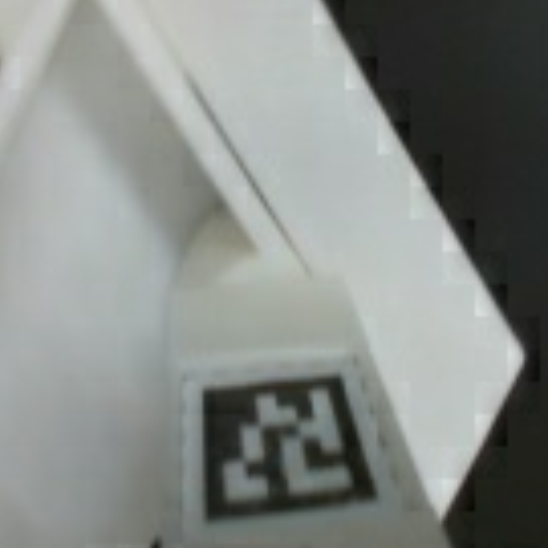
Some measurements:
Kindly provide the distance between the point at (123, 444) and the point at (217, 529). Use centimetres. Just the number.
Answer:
7.9
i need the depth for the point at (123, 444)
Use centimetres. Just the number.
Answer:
14.4
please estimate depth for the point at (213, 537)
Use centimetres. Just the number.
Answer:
7.0
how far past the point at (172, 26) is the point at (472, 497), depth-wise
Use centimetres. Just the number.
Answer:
5.2
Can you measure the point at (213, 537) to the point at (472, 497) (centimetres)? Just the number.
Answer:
10.5
